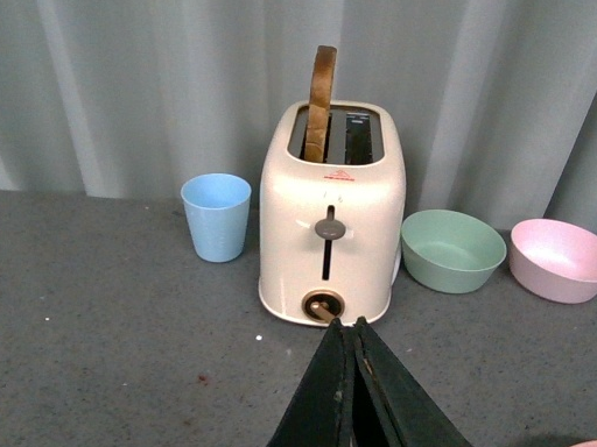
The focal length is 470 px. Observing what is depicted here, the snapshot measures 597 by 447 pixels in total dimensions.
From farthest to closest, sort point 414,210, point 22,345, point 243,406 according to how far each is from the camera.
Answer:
point 414,210 → point 22,345 → point 243,406

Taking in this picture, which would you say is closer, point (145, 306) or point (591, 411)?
point (591, 411)

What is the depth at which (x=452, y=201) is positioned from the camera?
638 millimetres

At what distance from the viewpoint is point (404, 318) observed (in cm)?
48.8

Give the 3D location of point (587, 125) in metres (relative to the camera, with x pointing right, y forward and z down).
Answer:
(0.357, 0.574, -0.122)

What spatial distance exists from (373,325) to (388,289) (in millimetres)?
50

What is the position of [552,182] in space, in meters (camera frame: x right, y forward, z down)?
(0.322, 0.587, -0.052)

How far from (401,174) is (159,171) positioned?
1.274ft

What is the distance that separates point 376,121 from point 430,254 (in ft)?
0.607

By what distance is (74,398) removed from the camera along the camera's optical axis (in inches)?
15.32

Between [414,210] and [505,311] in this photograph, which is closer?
[505,311]

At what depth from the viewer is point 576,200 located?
61.6cm

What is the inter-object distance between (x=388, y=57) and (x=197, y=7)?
0.225 m

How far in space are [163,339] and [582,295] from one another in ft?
1.466

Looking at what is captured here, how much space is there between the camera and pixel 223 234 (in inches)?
20.76

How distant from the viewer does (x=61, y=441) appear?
356 millimetres

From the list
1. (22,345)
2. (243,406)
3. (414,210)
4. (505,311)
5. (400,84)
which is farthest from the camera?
(414,210)

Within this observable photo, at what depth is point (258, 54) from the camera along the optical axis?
0.563 metres

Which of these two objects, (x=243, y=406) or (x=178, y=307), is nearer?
(x=243, y=406)

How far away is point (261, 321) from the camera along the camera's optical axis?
1.566 ft

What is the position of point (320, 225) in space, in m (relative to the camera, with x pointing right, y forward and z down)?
(0.017, 0.366, 0.002)

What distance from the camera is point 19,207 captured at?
2.136 ft

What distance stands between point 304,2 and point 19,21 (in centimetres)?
34.5
